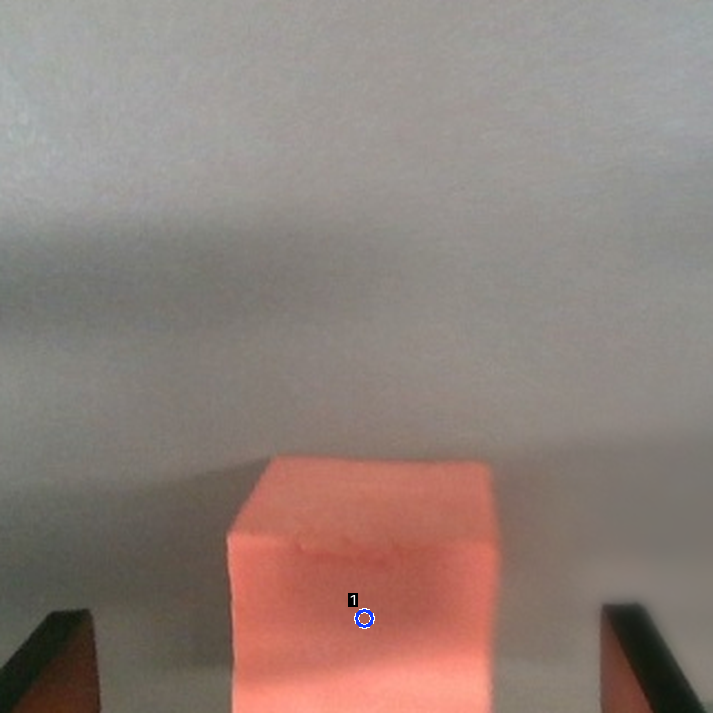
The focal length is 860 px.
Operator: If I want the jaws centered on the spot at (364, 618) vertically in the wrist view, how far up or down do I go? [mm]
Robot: 12 down
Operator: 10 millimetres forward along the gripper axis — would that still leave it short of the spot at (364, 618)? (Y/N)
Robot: Y
